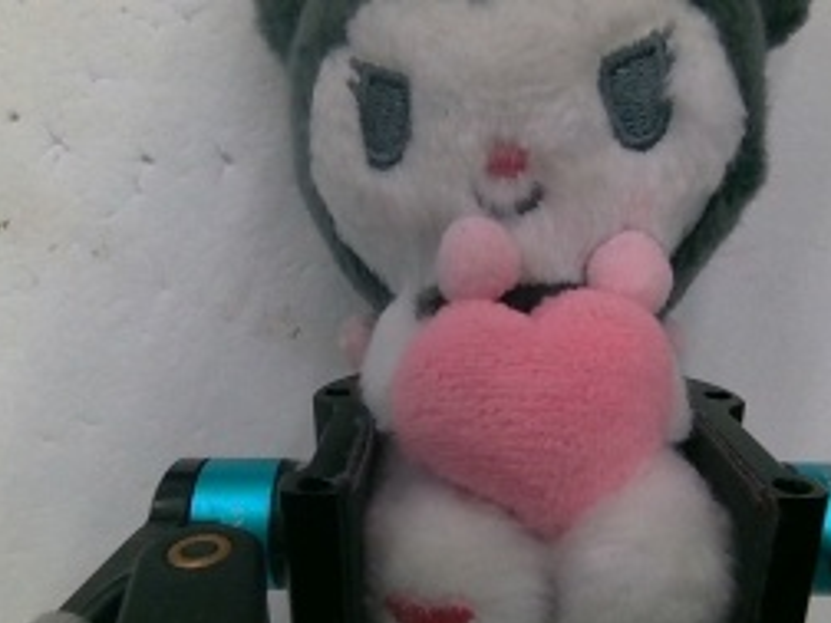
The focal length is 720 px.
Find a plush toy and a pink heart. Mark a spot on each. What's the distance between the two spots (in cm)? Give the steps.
Plush toy: at (532, 130), depth ≈ 6.5 cm
Pink heart: at (532, 393), depth ≈ 5.9 cm
Gap in the image plane ≈ 2.4 cm
Depth gap = 6.5 - 5.9 = 0.6 cm
Total distance = sqrt(gap in the image plane^2 + depth gap^2) = sqrt(2.4^2 + 0.6^2) = 2.5 cm
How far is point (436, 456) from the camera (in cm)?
6.1
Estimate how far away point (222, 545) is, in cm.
7.3
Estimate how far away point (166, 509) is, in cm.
8.2
